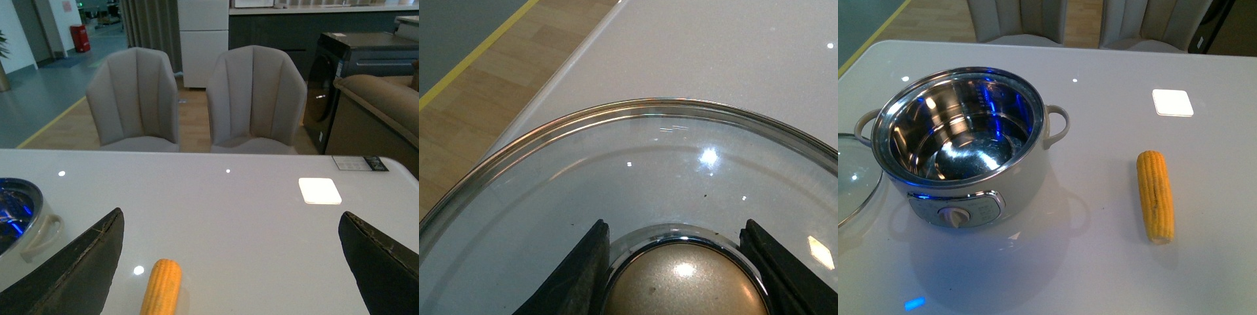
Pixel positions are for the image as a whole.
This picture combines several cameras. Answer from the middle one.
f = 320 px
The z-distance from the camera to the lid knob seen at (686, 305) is 2.9 in.
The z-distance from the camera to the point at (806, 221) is 6.2 in.
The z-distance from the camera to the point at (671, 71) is 9.4 in.
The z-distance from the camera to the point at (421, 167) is 46.7 in.
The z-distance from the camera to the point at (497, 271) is 6.4 in.
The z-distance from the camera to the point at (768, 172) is 6.7 in.
